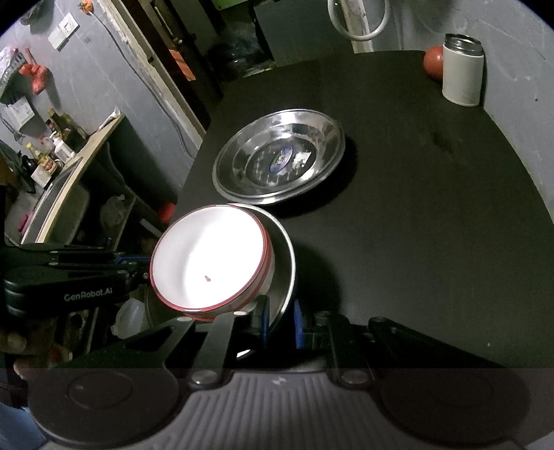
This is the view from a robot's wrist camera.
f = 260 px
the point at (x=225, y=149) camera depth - 333 mm
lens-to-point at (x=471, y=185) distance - 225 mm
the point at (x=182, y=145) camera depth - 1045 mm
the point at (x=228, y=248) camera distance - 176 mm
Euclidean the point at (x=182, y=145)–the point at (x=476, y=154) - 1115 mm
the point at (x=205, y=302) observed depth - 158 mm
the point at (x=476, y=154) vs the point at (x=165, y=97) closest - The point at (x=476, y=154)
